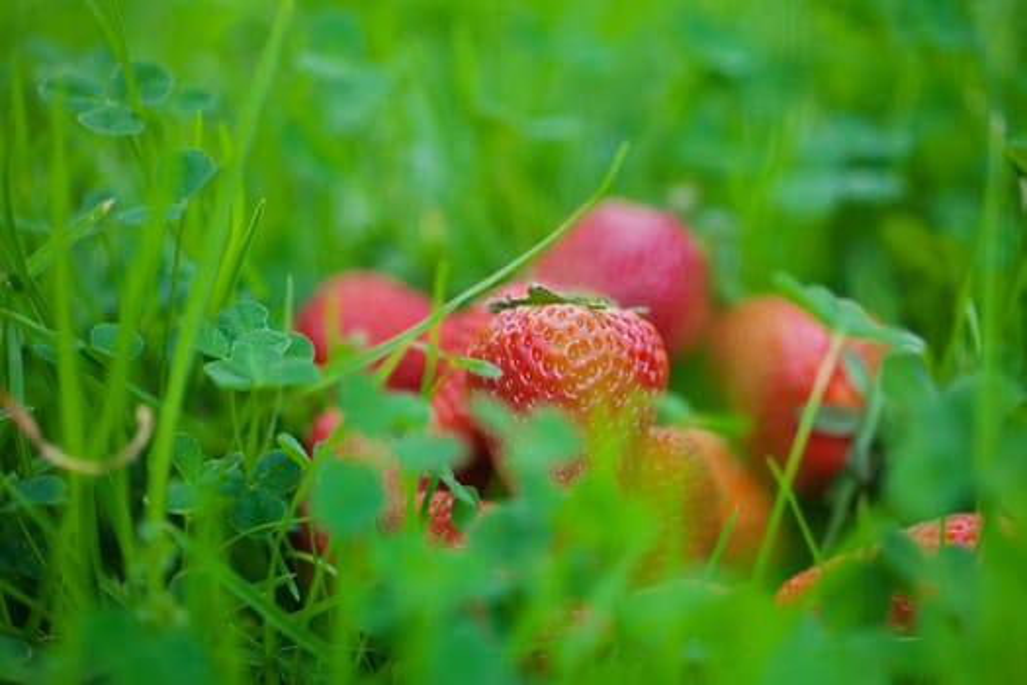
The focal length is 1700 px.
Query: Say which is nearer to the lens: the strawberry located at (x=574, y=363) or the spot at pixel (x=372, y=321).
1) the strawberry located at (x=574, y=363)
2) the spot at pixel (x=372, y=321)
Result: 1
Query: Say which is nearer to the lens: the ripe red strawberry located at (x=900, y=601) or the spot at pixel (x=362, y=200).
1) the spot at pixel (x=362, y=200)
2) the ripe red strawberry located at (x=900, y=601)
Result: 2
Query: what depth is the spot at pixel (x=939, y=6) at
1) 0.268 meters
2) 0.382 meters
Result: 2
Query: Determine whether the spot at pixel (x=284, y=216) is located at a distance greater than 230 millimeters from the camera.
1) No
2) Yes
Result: 2
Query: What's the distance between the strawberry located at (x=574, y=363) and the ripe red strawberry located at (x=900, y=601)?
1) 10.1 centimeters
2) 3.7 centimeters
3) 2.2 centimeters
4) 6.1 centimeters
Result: 4
